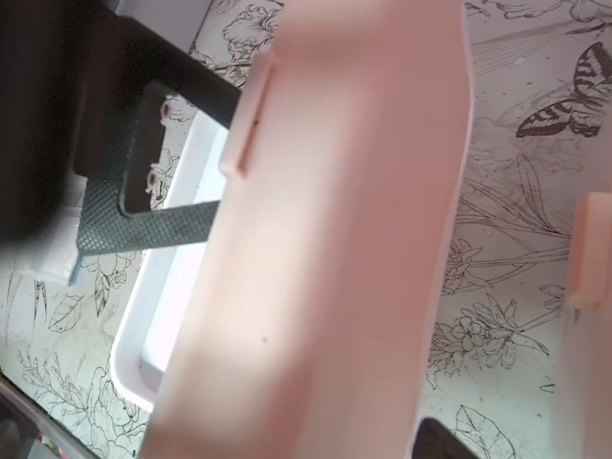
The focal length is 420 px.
The camera's distance to the surface at [483, 148] is greater than its distance to the surface at [140, 64] by twenty-seven centimetres.
From the lens, the surface at [132, 425] is about forty centimetres away.
The surface at [475, 356] lies at roughly thirty-four centimetres from the camera.
Relative to the camera, the surface at [562, 44] sits at a depth of forty centimetres.
Taking depth into account, the surface at [132, 425] and the surface at [483, 148] are forty centimetres apart.
